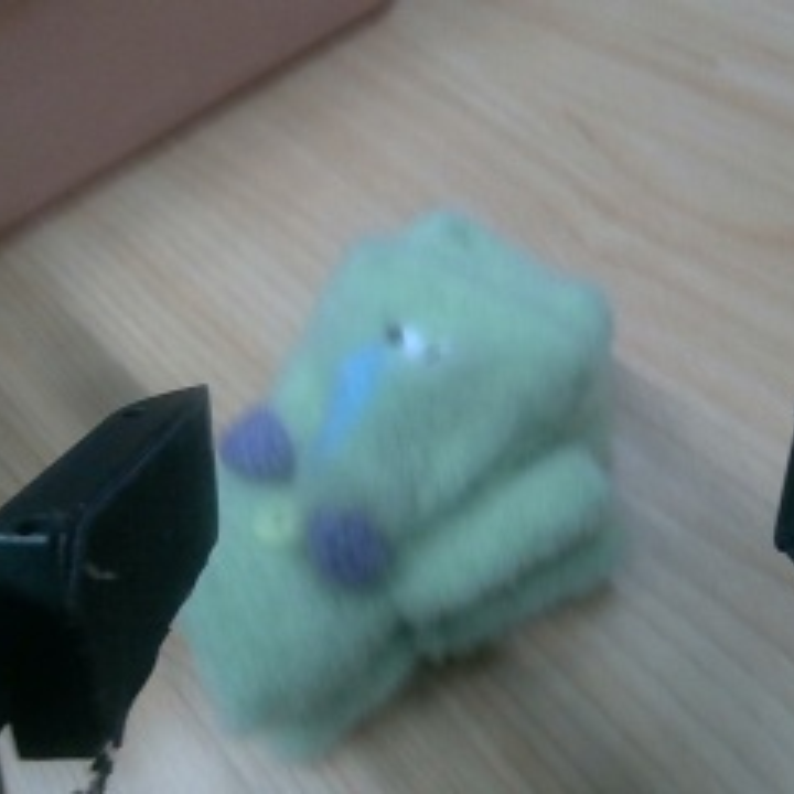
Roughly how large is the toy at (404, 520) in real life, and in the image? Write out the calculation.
Physical size ≈ 11.4 cm
Edge pixels: (256, 733), (572, 280)
Apparent size = √((572 − 256)² + (733 − 280)²) = 552 px
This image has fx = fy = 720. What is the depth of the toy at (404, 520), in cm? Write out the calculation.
Distance from the camera = focal length × physical size / apparent size = 720 × 11.4 / 552 = 14.9 cm
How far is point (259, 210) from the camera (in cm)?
25.0
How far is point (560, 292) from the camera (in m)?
0.155
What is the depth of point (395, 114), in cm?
27.1
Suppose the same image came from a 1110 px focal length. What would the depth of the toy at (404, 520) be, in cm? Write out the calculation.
Distance from the camera = focal length × physical size / apparent size = 1110 × 11.4 / 552 = 22.9 cm
